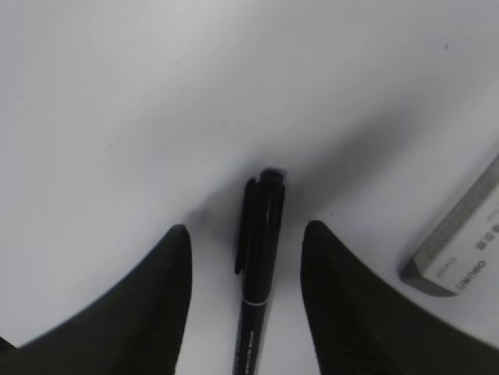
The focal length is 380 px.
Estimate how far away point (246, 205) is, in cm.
12.4
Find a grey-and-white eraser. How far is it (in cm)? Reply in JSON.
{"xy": [461, 243], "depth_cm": 11.7}
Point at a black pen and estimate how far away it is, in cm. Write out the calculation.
Pixel: (260, 258)
Edges: (234, 268), (273, 274)
Apparent size = √((273 - 234)² + (274 - 268)²) = 39 px
True size ≈ 1.4 cm
Depth = focal length · true size / apparent size = 380 · 1.4 / 39 = 13.6 cm
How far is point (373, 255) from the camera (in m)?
0.133
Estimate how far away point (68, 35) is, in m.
0.113
